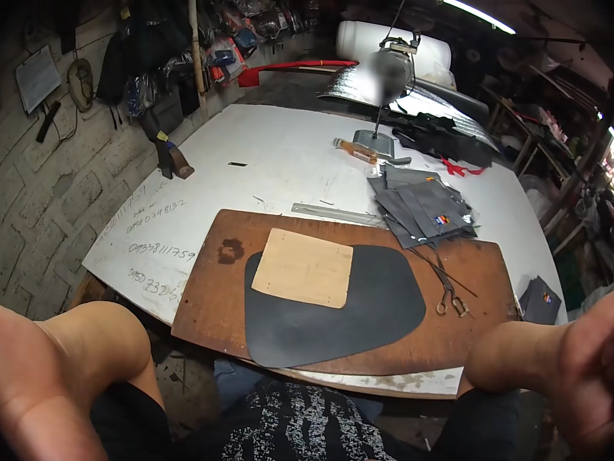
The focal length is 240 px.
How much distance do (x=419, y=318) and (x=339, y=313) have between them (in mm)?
193

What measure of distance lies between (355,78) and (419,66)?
3.629 ft

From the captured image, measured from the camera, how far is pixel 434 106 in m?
1.241

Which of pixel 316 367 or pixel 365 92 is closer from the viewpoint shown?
pixel 316 367

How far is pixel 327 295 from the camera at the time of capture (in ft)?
1.697

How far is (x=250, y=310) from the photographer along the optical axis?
0.494 metres

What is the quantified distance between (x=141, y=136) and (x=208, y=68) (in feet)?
2.109

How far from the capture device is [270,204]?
725mm

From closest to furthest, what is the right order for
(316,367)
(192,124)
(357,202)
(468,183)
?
(316,367), (357,202), (468,183), (192,124)

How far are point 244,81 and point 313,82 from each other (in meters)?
0.630

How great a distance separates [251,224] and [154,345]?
3.215ft

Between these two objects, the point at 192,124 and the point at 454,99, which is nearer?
the point at 454,99

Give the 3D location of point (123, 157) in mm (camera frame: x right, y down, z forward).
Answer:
(-1201, -485, 1148)

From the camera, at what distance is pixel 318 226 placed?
25.69 inches

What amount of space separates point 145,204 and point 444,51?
8.261ft

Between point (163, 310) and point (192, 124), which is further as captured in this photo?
point (192, 124)

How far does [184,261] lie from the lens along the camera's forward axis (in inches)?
23.12

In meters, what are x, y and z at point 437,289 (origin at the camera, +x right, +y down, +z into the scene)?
(0.332, 0.149, 0.526)

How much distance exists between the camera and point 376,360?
1.405ft

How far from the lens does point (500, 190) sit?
33.08 inches

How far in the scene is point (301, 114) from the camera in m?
1.126

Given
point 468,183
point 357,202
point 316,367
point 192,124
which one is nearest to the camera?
point 316,367

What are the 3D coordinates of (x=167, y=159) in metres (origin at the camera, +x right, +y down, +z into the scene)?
(-0.533, -0.273, 0.763)
